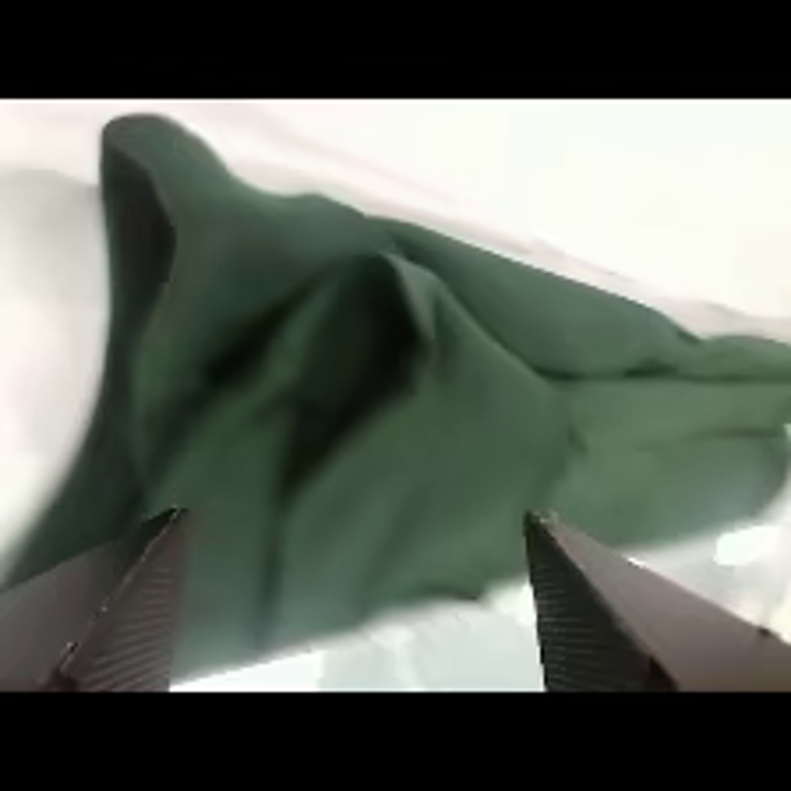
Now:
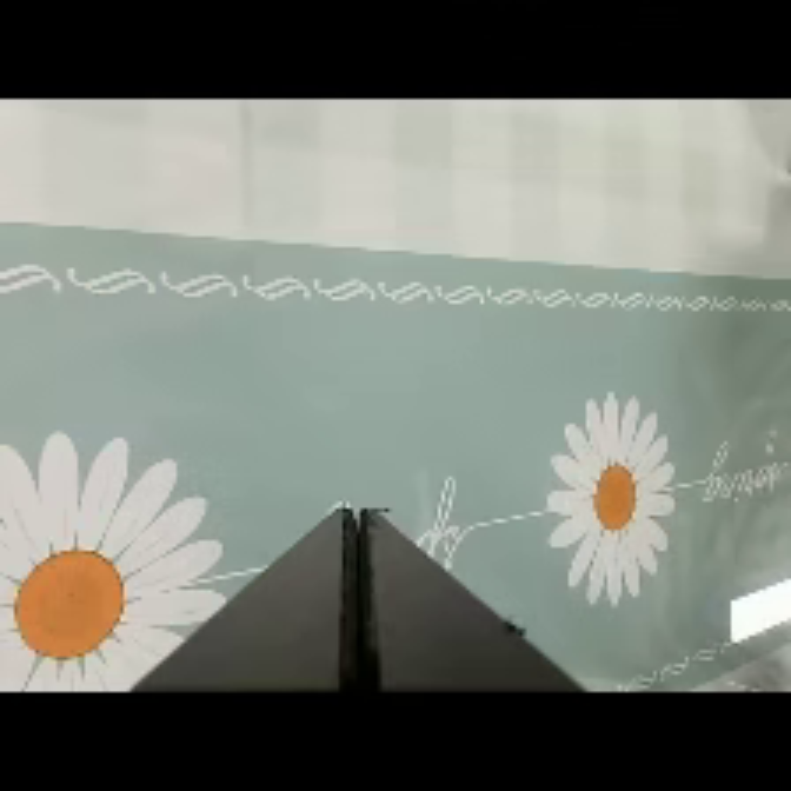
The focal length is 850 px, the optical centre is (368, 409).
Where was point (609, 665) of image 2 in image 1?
out of view
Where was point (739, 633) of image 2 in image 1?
out of view
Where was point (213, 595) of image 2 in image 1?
out of view
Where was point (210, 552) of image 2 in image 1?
out of view
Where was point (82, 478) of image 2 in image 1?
out of view
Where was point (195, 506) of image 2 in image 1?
out of view
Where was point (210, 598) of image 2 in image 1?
out of view
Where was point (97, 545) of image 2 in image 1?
out of view
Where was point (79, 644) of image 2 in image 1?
out of view
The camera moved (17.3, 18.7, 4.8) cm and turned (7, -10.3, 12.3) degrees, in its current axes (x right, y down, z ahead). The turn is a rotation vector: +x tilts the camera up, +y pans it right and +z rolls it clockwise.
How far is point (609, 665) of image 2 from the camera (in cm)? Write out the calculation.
Match in image 1: out of view, so can't triangulate
Estimated depth ≈ 47.9 cm
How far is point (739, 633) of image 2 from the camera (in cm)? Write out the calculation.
Match in image 1: out of view, so can't triangulate
Estimated depth ≈ 56.7 cm
